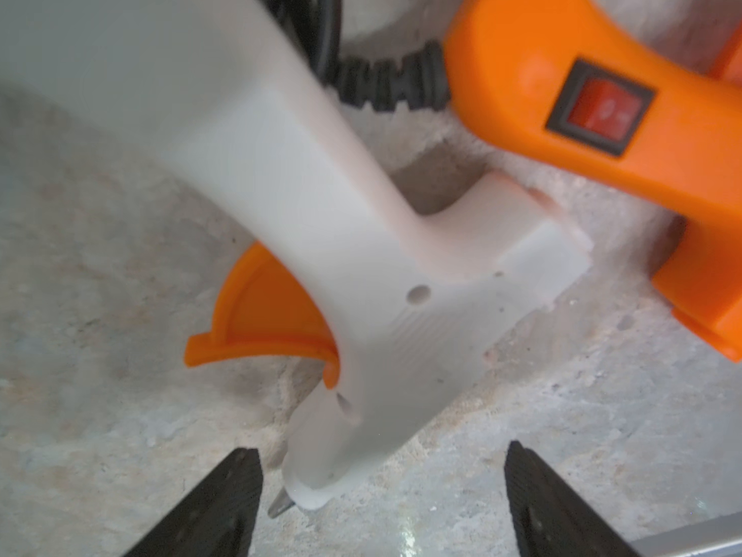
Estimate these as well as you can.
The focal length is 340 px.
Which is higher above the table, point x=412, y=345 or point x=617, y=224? Point x=412, y=345
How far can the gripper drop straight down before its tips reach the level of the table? About 0.017m
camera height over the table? About 0.078m
